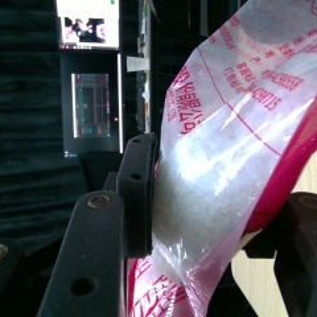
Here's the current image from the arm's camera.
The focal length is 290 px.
Operator: Report the depth value at the bag seen at 259,132. In meters, please.
Robot: 0.07 meters
Operator: Determine whether the point at 33,229 is positioned farther from the camera than the point at 156,108. (Y/N)
Robot: Y
Operator: Is the point at 0,58 nearer than 4 meters to the camera or not? (Y/N)
Robot: Y
